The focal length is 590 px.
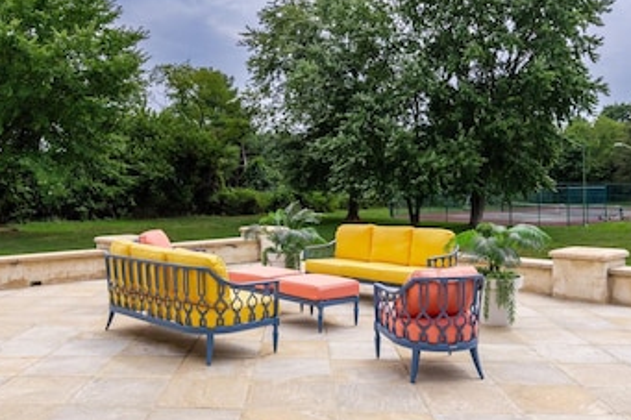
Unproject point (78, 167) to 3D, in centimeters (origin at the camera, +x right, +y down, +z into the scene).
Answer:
(-806, -145, 1937)

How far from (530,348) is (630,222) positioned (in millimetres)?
22612

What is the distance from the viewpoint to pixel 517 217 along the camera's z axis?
2890 cm

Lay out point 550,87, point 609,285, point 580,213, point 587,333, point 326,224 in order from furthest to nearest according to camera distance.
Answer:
point 580,213
point 326,224
point 550,87
point 609,285
point 587,333

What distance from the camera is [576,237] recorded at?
19.4 meters

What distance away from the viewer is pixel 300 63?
18.6 m

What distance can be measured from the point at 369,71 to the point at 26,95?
407 inches

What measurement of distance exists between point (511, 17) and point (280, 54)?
31.7 feet

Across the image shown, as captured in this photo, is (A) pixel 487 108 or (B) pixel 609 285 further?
(A) pixel 487 108

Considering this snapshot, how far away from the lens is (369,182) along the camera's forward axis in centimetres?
1772

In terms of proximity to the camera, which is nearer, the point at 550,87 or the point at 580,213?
the point at 550,87

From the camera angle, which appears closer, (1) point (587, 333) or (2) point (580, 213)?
(1) point (587, 333)

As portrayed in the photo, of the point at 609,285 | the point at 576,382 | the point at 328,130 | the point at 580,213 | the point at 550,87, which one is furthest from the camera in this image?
the point at 580,213

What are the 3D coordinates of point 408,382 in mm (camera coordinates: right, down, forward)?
(753, 1418, 5004)

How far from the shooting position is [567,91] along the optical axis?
54.9 feet

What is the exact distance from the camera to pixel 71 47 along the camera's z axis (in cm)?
1674

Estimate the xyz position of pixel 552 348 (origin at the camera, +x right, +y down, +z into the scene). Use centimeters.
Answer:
(235, 138, 616)

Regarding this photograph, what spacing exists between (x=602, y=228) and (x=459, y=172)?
9.73 meters

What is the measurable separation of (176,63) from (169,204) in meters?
8.81

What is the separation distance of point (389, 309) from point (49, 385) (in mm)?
2950

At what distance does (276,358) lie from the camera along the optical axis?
5.63 m

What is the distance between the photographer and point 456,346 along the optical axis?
5089mm

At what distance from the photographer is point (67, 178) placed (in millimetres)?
18188
